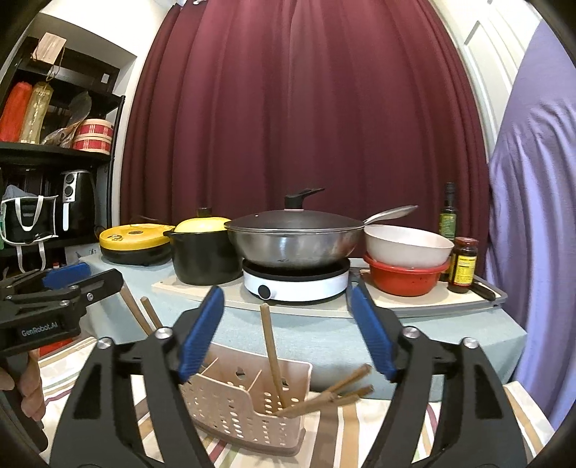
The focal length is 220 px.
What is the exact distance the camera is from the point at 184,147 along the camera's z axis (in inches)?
36.29

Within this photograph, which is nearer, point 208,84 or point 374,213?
point 374,213

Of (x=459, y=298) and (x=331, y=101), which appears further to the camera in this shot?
(x=331, y=101)

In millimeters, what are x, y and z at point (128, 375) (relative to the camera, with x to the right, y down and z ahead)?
(-67, 60, 60)

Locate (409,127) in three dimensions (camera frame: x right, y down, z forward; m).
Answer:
(0.480, -0.415, 0.711)

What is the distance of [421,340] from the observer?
0.230 feet

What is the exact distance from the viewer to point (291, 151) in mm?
825

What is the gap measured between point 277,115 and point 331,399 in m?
0.949

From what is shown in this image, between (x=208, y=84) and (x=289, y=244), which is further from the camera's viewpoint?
(x=208, y=84)

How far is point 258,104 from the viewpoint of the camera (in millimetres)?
849

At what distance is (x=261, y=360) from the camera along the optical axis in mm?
234

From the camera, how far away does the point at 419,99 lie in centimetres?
68.1

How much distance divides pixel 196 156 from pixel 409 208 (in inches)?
35.45

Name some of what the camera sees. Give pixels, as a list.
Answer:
- purple cover (532, 215)

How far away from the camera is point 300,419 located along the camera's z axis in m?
0.174

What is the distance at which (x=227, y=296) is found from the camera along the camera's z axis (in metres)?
0.488

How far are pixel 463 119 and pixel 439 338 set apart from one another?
28.27 inches

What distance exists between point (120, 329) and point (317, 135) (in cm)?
94.9
